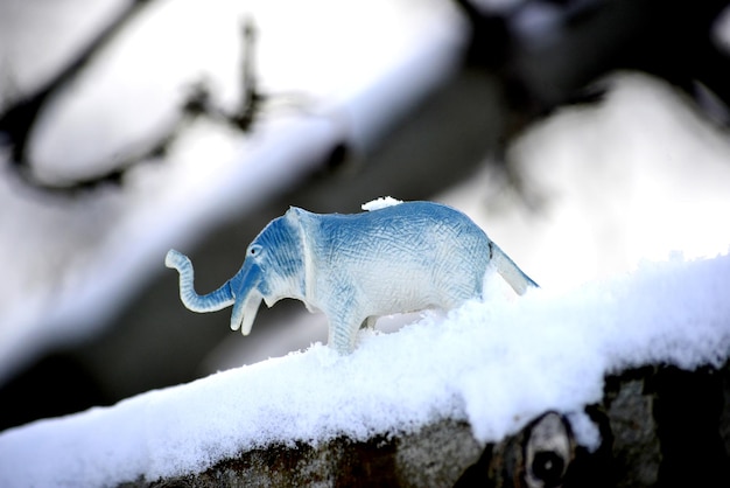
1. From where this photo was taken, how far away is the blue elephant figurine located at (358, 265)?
Its depth is about 18.3 centimetres.
